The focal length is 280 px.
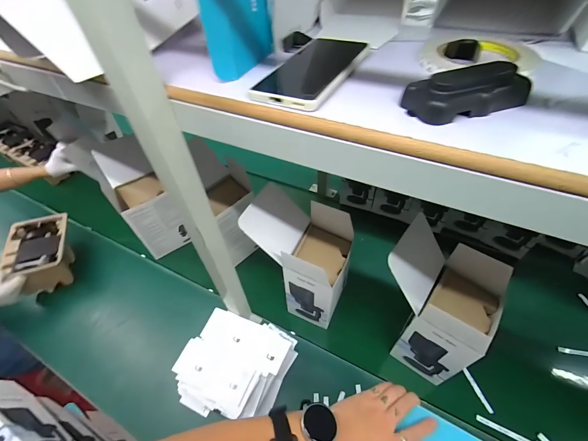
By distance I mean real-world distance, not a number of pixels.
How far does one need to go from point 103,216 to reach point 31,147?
38.9 centimetres

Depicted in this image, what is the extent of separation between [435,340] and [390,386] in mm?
157

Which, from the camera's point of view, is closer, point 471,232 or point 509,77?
point 509,77

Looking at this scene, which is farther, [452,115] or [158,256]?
[158,256]

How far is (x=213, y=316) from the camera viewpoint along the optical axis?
0.703 meters

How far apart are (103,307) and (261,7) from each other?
2.899ft

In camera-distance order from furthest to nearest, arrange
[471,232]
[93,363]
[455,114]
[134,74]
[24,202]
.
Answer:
[24,202] > [471,232] > [93,363] > [134,74] > [455,114]

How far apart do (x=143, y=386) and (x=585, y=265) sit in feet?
3.883

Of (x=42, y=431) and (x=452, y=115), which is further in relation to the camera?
(x=42, y=431)

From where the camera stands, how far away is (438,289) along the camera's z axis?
1.809ft

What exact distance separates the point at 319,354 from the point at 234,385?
8.44 inches

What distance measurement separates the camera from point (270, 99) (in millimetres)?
271

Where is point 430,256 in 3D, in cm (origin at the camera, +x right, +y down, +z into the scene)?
(26.4, 7.0, 54.3)

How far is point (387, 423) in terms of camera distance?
382 millimetres

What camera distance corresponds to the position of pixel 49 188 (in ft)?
3.857

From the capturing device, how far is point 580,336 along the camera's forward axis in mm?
723

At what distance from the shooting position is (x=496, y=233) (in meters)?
0.822

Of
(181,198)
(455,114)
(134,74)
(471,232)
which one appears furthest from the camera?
(471,232)

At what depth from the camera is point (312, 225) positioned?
0.685m

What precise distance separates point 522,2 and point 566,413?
84.7 centimetres

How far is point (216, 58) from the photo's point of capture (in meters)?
0.289

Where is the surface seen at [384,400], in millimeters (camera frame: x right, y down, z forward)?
(130, 258, 404)

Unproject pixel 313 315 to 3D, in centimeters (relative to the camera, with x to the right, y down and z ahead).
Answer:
(4.8, 23.7, 70.4)
